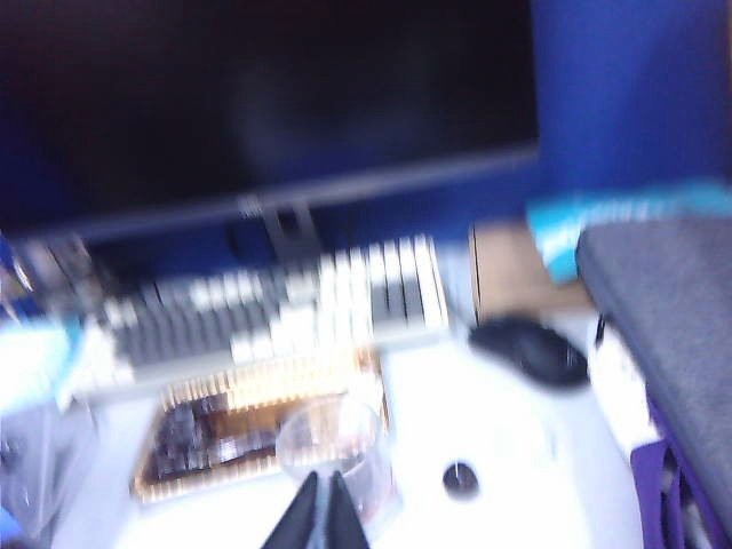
In an unaltered print of this photo, which half, right or left, should you tell a friend to check for the mouse?
right

If the photo were flipped upside down, which of the mouse or the cherry at (461,478) would end up nearer the top edge?
the cherry

Would the mouse be left of centre in a horizontally flipped copy of this image?
yes

